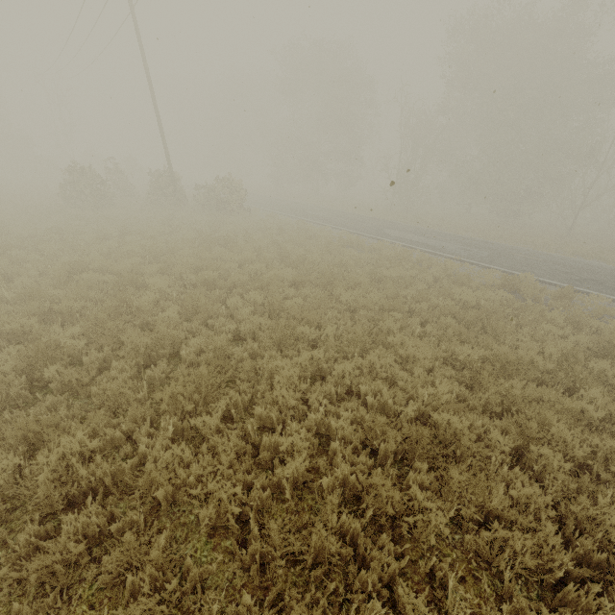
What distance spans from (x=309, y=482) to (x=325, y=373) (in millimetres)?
2418

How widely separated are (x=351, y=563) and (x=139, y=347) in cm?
487

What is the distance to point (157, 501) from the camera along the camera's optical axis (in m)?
3.71

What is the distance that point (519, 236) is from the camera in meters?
22.8

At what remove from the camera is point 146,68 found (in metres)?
17.8

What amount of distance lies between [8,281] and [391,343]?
1032cm

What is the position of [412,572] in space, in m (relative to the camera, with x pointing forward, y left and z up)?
(3.31, -1.13, -2.85)

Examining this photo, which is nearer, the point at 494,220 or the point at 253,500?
the point at 253,500

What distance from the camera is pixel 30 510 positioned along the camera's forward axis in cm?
357

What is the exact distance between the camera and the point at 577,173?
26500 millimetres

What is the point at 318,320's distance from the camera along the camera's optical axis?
735cm

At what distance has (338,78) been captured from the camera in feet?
101

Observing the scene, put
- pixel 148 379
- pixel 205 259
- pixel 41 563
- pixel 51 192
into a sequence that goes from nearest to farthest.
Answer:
pixel 41 563
pixel 148 379
pixel 205 259
pixel 51 192

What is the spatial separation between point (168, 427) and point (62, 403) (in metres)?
2.21

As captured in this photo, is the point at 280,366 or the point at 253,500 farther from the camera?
the point at 280,366

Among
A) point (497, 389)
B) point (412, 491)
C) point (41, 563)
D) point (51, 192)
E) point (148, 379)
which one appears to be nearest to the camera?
point (41, 563)

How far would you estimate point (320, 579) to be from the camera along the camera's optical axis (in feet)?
10.4

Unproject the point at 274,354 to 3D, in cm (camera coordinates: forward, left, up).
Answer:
(644, 69, -98)

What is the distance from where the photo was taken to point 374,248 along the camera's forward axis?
51.3 ft

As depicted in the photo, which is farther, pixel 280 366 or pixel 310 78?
pixel 310 78
